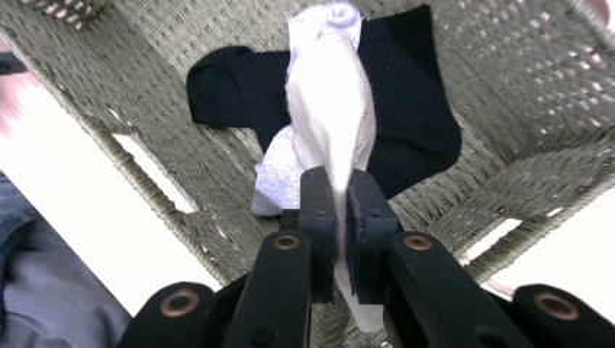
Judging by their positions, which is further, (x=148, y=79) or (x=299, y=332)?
(x=148, y=79)

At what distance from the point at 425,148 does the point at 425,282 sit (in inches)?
9.17

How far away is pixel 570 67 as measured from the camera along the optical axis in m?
0.197

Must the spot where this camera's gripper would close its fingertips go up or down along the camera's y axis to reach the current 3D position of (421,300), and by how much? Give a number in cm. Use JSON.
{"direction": "down", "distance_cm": 1.7}

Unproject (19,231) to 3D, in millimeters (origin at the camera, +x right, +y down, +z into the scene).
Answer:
(-311, 62, 339)

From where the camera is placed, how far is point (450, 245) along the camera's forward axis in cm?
23.9

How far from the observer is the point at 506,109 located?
0.280 m

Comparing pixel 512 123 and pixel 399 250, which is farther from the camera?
pixel 512 123

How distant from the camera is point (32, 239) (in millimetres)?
349

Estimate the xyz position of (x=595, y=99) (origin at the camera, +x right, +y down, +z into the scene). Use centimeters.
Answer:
(18.4, -4.7, 20.0)

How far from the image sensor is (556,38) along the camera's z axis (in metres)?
0.191

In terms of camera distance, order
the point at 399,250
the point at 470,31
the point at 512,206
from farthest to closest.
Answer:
the point at 470,31 → the point at 512,206 → the point at 399,250

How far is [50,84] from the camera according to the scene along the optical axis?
20.4 cm

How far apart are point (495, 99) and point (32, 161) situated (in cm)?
47.0

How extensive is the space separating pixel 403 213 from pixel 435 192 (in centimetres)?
3.5

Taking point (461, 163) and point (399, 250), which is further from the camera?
point (461, 163)

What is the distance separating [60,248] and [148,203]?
0.245 m

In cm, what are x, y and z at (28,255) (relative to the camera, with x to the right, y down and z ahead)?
(-30.3, 8.9, 34.0)

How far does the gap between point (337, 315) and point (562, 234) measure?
218 mm

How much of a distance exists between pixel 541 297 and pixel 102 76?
1.109 feet

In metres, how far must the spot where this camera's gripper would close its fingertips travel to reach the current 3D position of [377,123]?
0.184

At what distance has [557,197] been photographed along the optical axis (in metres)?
0.185

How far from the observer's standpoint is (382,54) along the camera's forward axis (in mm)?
280

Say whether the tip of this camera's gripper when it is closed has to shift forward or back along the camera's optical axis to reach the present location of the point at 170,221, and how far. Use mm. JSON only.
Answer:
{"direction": "forward", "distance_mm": 85}

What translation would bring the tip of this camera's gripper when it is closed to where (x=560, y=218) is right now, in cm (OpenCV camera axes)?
(13.1, 1.8, 6.0)

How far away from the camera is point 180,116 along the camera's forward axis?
311 millimetres

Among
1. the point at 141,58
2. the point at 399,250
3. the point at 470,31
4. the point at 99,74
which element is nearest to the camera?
the point at 399,250
